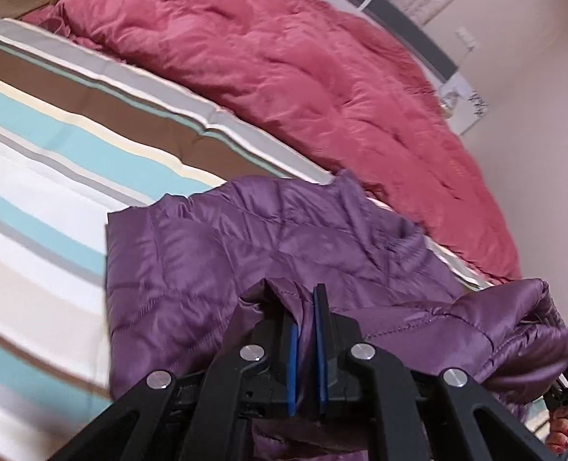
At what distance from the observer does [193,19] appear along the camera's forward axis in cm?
43.7

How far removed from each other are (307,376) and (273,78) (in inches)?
19.15

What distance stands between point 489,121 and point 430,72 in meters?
0.74

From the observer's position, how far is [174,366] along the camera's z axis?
140 mm

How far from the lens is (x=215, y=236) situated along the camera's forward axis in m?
0.20

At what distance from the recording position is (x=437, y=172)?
736 millimetres

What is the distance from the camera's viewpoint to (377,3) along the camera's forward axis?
5.059 ft

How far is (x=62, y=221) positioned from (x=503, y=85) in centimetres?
297.5

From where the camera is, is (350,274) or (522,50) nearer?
(350,274)

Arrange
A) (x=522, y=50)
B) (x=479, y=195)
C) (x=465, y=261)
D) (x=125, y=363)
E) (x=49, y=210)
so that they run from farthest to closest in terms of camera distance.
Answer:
(x=522, y=50) → (x=479, y=195) → (x=465, y=261) → (x=49, y=210) → (x=125, y=363)

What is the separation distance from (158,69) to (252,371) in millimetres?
462

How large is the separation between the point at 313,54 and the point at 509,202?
1830 mm

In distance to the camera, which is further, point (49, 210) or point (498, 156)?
point (498, 156)

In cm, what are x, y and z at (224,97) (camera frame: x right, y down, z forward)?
(-9.5, -20.6, 42.7)

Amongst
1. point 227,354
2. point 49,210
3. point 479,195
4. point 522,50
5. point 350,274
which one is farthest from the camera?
point 522,50

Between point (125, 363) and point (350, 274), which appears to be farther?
point (350, 274)

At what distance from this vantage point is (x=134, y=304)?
0.15 metres

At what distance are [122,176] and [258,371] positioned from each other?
21.7cm

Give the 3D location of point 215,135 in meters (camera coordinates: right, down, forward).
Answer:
(-0.075, -0.103, 0.307)

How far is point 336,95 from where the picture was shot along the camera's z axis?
616 millimetres

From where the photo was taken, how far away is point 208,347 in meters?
0.16

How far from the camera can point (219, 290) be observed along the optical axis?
18.2cm

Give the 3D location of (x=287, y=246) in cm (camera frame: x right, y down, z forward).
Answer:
(0.3, 1.3, 23.8)
